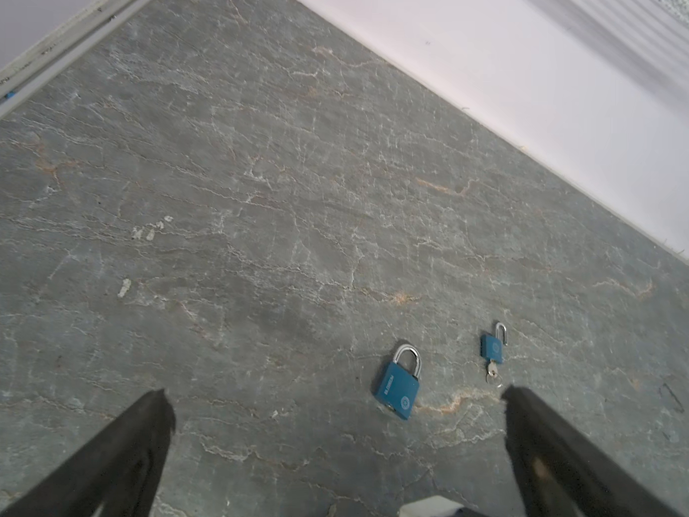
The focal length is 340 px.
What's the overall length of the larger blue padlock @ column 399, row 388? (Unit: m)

0.067 meters.

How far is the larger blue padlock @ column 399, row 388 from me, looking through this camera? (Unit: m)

0.323 meters.

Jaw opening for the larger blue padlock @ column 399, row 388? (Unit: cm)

3.8 centimeters.

